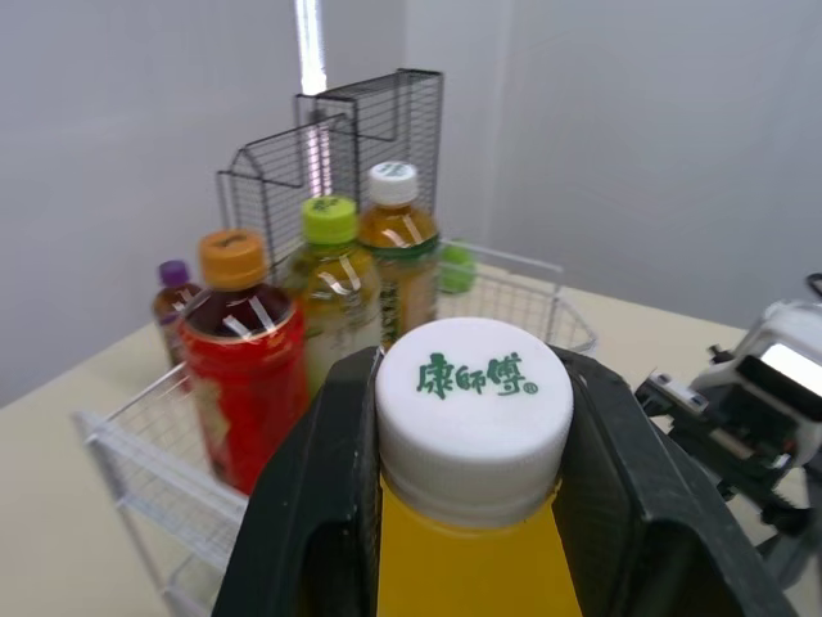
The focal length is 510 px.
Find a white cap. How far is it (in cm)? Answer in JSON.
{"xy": [473, 397], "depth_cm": 7.6}
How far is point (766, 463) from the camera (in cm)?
21.4
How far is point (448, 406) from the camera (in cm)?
7.5
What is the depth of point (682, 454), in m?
0.064
